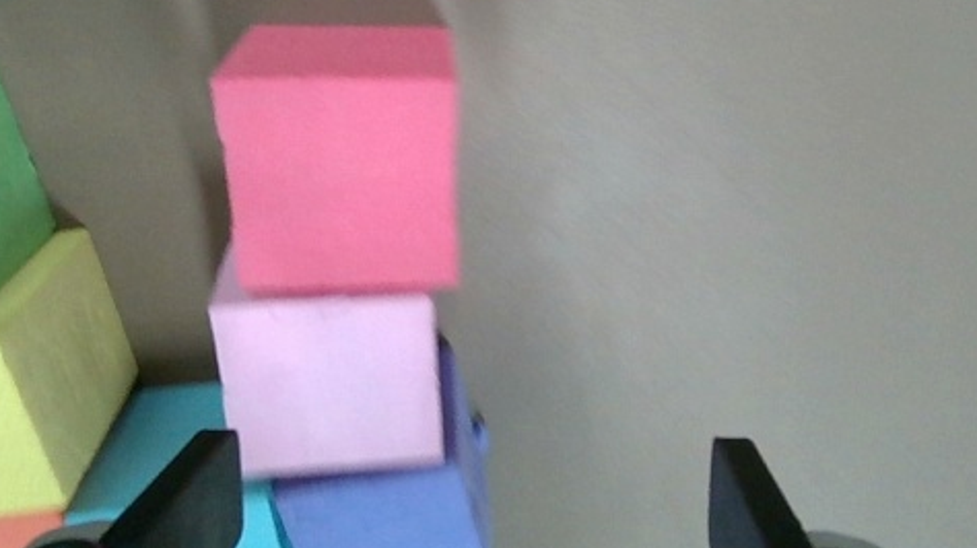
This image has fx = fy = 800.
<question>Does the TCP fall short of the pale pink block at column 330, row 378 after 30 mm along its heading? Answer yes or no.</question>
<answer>Yes.</answer>
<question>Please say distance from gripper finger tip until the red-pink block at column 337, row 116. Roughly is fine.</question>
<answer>89 mm.</answer>
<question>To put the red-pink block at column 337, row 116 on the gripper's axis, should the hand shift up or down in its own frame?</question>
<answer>Up.</answer>
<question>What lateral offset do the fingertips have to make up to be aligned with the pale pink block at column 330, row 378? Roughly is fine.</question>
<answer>44 mm to the left.</answer>
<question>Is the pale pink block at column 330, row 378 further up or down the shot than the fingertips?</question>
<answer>Up.</answer>
